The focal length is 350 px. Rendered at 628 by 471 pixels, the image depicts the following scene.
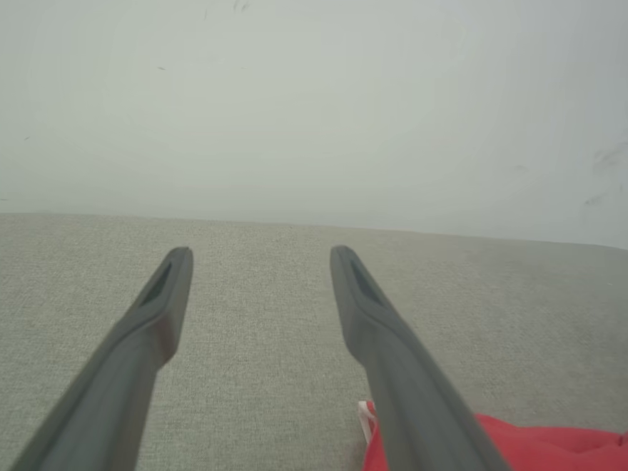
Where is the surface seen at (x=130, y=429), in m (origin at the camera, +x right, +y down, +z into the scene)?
(-0.033, 0.036, 0.061)

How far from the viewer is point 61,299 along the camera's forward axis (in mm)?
274

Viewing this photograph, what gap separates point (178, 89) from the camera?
502mm

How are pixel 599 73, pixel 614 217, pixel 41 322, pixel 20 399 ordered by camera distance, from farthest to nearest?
pixel 614 217
pixel 599 73
pixel 41 322
pixel 20 399

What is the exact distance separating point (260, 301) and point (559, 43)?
637 mm

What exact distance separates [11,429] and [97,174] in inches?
17.93

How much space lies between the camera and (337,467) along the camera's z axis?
208 millimetres

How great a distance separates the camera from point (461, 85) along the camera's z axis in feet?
1.93

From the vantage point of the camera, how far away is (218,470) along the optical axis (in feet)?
0.63

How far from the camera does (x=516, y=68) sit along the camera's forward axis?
59.3cm

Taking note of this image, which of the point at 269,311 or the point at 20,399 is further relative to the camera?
the point at 269,311

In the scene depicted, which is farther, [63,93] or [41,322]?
[63,93]

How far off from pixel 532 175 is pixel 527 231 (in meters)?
0.13

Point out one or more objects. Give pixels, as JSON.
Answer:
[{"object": "garment", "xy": [567, 457]}]

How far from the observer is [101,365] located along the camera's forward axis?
62 mm

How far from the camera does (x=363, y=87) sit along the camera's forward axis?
558mm

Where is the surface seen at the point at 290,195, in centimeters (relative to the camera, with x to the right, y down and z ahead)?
(-4.3, -7.4, 62.6)

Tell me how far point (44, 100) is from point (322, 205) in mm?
476
